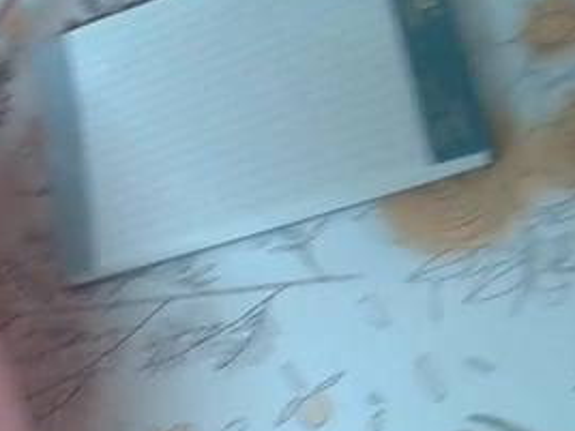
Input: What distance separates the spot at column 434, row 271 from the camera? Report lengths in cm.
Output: 24.6 cm.
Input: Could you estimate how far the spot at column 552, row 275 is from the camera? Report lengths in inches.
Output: 9.2 in.
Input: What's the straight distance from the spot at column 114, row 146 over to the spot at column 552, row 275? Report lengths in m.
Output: 0.147 m.
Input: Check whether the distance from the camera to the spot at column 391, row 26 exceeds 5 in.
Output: Yes.
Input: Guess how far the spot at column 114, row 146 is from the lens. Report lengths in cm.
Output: 29.0 cm.
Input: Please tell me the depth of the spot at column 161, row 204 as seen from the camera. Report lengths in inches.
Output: 11.0 in.
